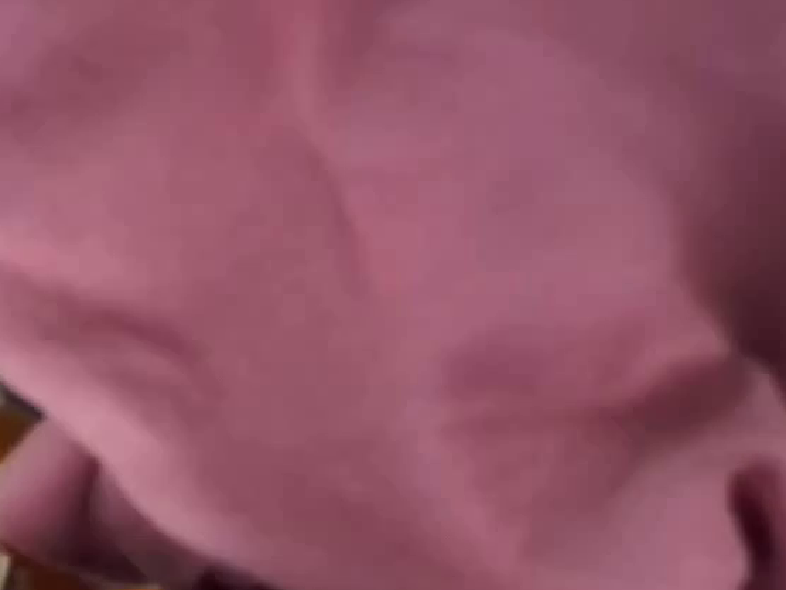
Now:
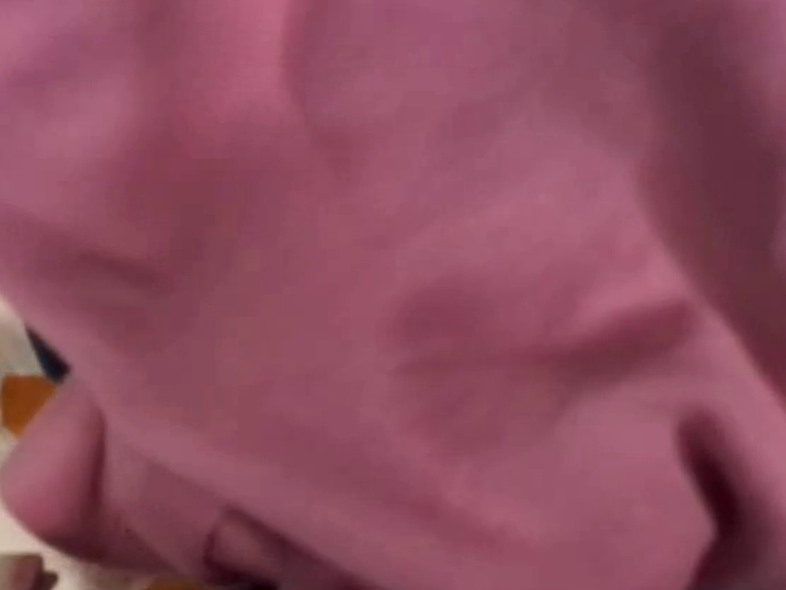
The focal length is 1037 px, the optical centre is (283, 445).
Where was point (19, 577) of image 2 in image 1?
moved
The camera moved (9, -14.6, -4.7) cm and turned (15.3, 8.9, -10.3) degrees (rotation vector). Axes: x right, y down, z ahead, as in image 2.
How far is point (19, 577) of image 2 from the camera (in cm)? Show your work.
In image 1: it moved, so can't triangulate
Depth ≈ 12.6 cm
